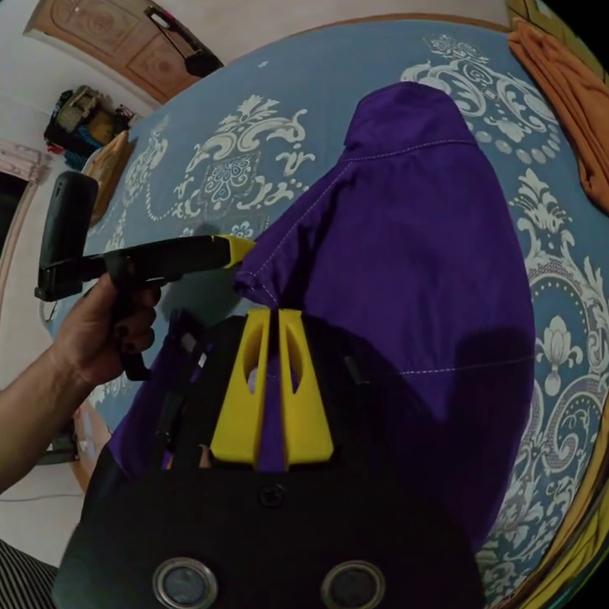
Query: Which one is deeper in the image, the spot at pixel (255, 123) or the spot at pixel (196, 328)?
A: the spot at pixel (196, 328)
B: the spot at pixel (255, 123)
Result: B: the spot at pixel (255, 123)
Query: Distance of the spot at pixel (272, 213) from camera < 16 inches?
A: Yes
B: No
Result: A: Yes
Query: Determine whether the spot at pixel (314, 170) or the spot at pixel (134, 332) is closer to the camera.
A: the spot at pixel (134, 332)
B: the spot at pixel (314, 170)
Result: A: the spot at pixel (134, 332)
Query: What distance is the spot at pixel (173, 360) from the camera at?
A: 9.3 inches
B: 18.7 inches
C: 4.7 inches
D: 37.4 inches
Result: A: 9.3 inches
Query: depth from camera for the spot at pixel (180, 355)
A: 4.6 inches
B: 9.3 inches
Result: B: 9.3 inches
